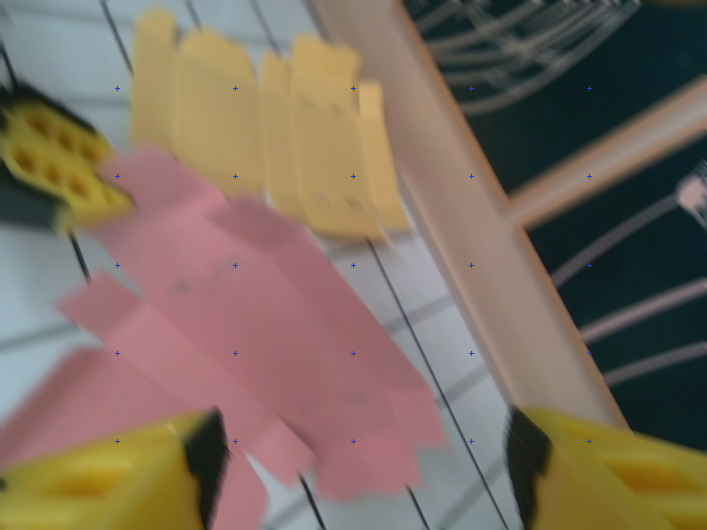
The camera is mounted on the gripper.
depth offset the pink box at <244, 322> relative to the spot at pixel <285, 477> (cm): -7
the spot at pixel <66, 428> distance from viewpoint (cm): 30
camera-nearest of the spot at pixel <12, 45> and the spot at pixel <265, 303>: spot at pixel <265, 303>
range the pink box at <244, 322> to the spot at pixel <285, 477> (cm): 15
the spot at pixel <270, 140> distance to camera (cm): 51
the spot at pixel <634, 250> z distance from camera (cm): 47
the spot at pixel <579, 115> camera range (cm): 48
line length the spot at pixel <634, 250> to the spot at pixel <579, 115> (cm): 15
